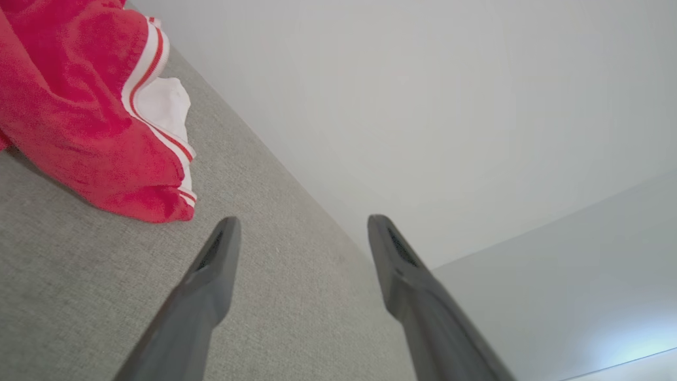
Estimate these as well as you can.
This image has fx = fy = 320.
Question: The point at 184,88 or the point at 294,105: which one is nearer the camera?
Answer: The point at 184,88

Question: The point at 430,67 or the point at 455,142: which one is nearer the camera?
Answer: The point at 430,67

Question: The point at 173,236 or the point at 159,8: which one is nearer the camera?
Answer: The point at 173,236

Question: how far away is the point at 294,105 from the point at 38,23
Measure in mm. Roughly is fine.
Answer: 414 mm

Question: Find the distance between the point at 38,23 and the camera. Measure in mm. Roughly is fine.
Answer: 139 mm

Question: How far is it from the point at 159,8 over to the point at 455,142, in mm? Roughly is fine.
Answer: 543 mm

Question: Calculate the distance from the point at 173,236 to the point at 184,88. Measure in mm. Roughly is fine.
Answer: 178 mm

